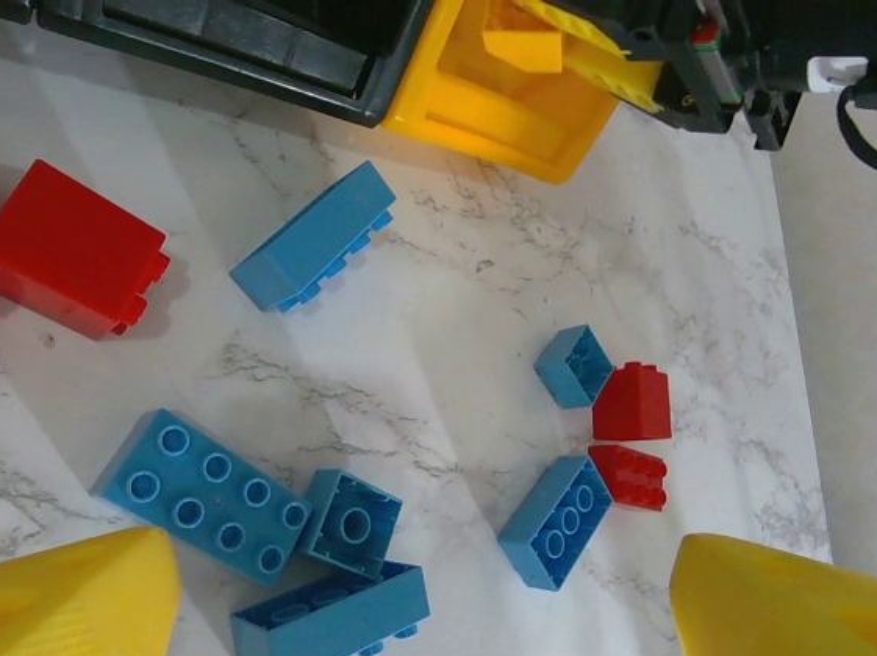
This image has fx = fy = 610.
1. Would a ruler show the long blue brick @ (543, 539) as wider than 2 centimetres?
Yes.
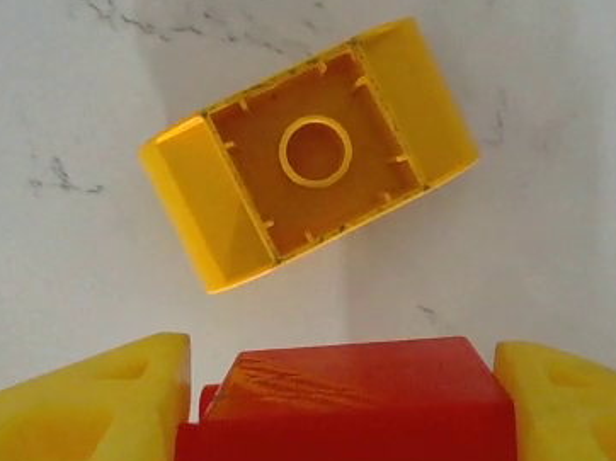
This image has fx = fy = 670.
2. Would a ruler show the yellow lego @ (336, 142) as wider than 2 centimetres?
Yes.
